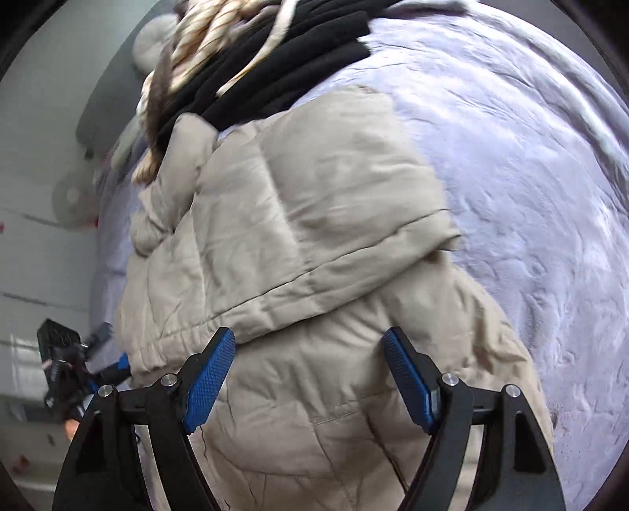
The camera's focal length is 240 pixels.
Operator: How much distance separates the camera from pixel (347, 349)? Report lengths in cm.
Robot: 11.8 centimeters
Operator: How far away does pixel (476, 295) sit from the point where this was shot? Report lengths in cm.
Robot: 10.2 centimeters
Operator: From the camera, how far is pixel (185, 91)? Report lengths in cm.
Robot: 24.6 centimeters
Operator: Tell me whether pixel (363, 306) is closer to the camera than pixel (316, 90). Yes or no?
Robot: yes
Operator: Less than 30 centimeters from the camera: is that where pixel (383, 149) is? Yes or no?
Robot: yes
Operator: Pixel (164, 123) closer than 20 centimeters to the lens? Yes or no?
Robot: no
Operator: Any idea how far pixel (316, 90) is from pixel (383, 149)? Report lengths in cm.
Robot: 14.0 centimeters
